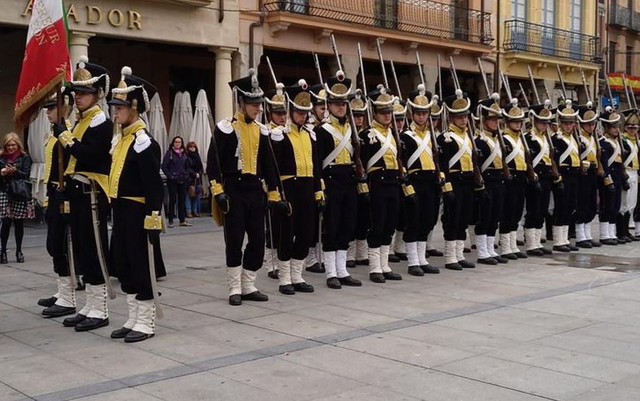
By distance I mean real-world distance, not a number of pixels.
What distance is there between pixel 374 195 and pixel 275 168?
1633mm

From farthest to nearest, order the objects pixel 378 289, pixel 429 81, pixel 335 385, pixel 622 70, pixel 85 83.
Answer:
pixel 622 70, pixel 429 81, pixel 378 289, pixel 85 83, pixel 335 385

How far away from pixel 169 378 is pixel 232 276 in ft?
8.98

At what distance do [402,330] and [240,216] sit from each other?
2076mm

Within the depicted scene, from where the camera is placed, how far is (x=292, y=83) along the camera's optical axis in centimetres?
2181

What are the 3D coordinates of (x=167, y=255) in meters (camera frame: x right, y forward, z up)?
(-2.17, 11.89, -0.78)

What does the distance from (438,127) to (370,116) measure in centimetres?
591

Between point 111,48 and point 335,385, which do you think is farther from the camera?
point 111,48

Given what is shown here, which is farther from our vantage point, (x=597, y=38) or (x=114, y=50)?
(x=597, y=38)

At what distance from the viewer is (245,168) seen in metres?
8.21

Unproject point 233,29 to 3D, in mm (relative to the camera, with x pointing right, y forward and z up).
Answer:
(-1896, 18290, 3745)

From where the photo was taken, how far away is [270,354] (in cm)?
619

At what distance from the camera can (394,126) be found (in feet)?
33.0

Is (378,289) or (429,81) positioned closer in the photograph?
(378,289)

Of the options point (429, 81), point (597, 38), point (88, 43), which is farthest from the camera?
point (597, 38)

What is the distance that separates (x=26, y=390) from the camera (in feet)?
17.4

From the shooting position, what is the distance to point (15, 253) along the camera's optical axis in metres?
12.0

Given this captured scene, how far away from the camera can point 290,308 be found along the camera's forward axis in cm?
797

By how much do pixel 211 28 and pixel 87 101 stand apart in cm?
1146

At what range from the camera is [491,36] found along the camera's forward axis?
24.9 meters

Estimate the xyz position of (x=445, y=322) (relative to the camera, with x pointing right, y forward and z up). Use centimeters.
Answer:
(109, 732, -107)

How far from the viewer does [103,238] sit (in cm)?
695

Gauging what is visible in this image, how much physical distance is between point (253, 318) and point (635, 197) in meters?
8.78
